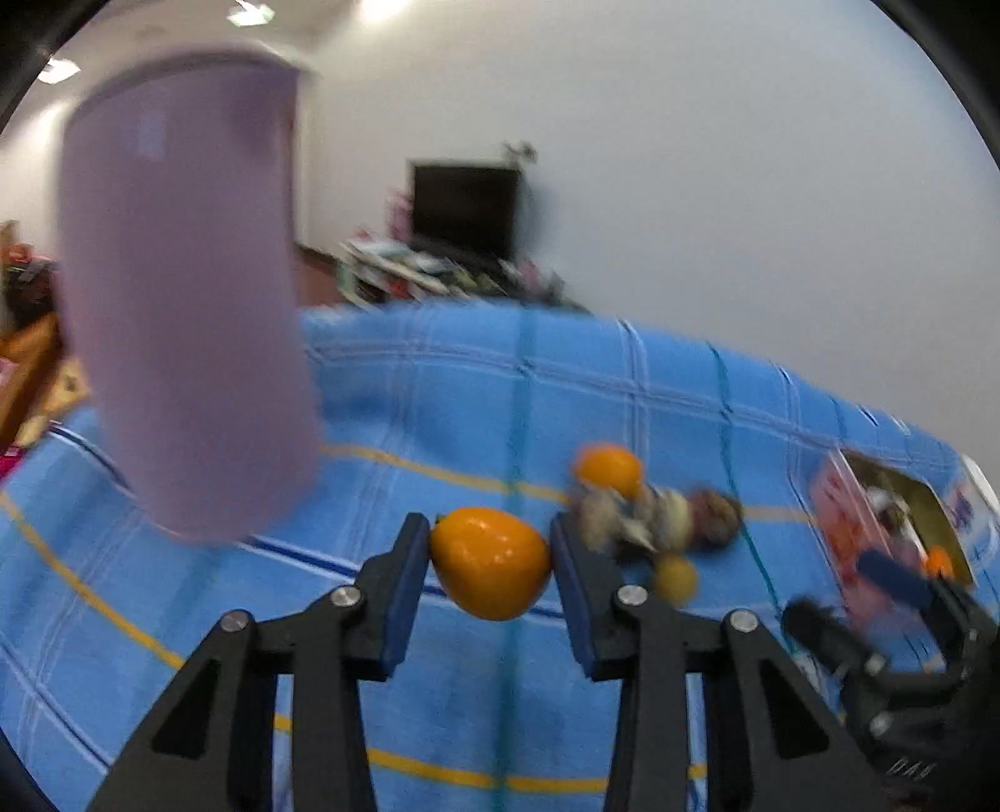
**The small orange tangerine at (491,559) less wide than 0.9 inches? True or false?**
false

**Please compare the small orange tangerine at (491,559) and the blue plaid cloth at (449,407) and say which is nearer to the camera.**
the small orange tangerine

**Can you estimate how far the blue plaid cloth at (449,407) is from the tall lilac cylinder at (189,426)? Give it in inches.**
about 6.1 inches

